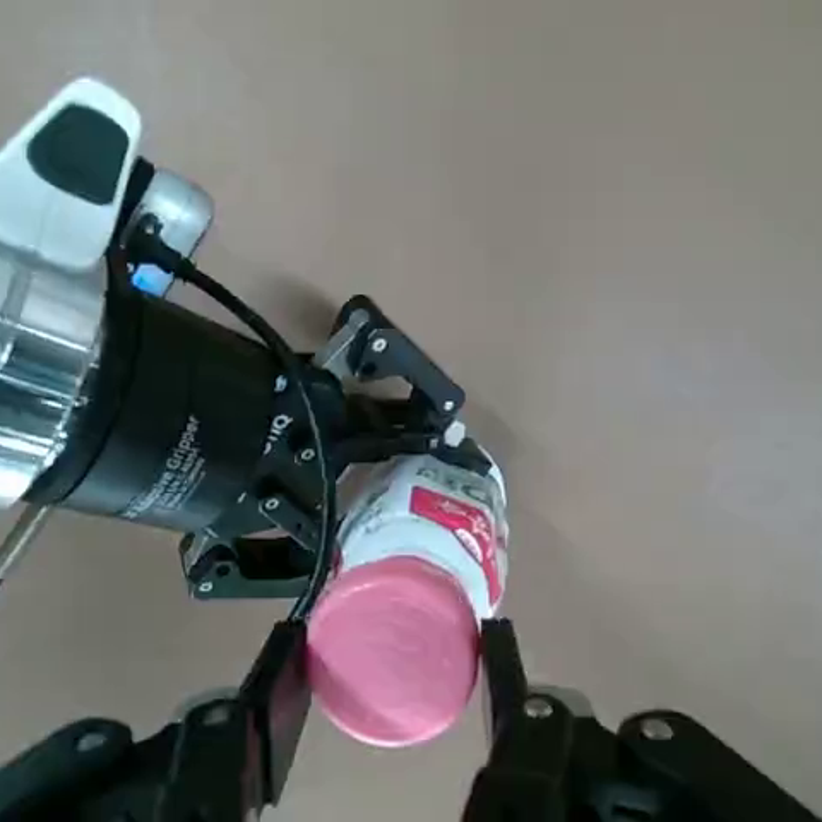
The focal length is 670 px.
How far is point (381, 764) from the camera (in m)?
0.379
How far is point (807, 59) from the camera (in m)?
0.338
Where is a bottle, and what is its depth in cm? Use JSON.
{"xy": [418, 581], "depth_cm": 15.1}
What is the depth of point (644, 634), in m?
0.365
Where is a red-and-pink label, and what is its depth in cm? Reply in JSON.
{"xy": [434, 506], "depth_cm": 22.0}
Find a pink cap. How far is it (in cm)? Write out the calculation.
Pixel: (391, 624)
Opposite edges: (393, 557), (393, 745)
Size in the image = 745 − 557 = 188 px
Actual size ≈ 4.2 cm
Depth = focal length × actual size ÷ size in the image = 670 × 4.2 ÷ 188 = 15.0 cm
